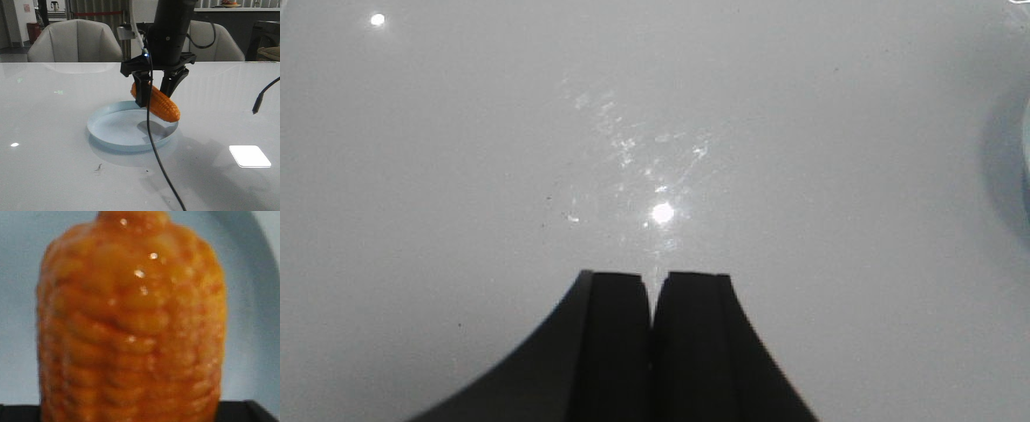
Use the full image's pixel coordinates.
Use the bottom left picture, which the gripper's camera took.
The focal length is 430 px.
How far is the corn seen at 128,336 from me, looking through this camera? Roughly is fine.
9 cm
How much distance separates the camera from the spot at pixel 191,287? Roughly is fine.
9 cm
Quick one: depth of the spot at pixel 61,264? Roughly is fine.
9 cm
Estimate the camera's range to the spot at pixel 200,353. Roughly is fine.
9 cm
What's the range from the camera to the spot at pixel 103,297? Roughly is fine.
8 cm
